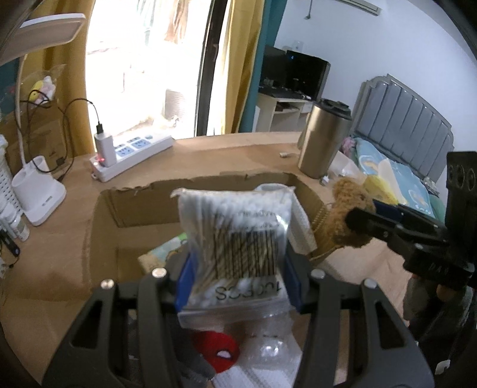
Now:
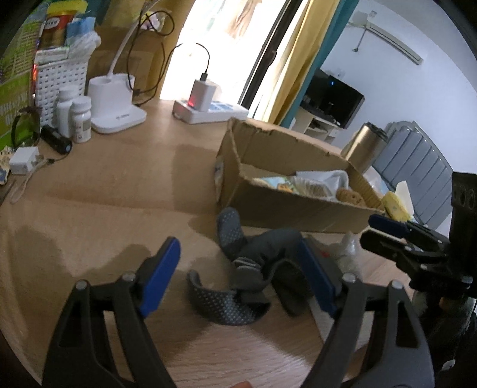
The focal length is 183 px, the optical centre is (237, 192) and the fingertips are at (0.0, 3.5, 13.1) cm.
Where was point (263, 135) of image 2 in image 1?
[145, 191]
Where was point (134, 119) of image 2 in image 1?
[57, 199]
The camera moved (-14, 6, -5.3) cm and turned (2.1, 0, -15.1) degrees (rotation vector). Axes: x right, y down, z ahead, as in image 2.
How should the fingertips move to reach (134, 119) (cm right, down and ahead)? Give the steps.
In image 1: (57, 199)
Lens distortion: too large to triangulate
Depth: about 25.0 cm
Right of the camera: about -16.8 cm
Down from the camera: about -12.1 cm
From the fingertips = (right, down, depth) - fingertips = (-16.8, -12.1, 25.0) - (0.0, 3.5, 13.1) = (-16.8, -15.6, 11.9) cm
Between the fingers? no
